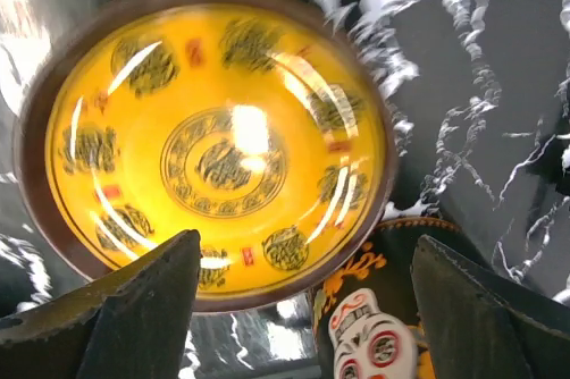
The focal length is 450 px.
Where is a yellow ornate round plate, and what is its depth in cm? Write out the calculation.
Location: (207, 144)
Endpoints: (31, 86), (387, 200)
Apparent span = sqrt((387 - 31)^2 + (200 - 86)^2) = 374 px
Physical span: about 14.8 cm
Distance from the camera = focal length * physical span / apparent span = 450 * 14.8 / 374 = 17.8 cm
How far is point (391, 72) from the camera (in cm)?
19.0
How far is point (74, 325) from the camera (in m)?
0.07
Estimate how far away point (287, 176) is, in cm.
20.3
